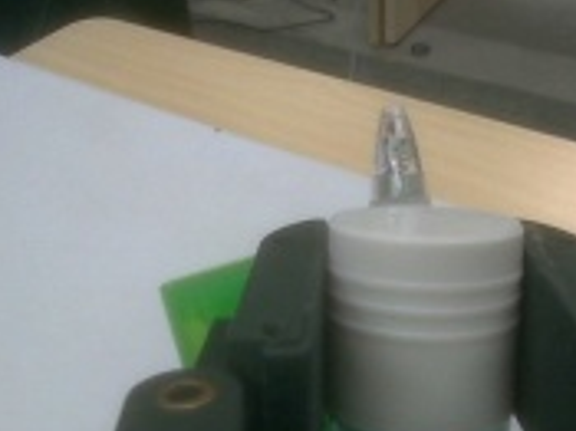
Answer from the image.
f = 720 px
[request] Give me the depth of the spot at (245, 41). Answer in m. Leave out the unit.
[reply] 1.87
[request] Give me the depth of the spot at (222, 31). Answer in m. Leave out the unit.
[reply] 1.92
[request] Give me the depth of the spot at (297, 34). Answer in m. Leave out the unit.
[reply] 1.88
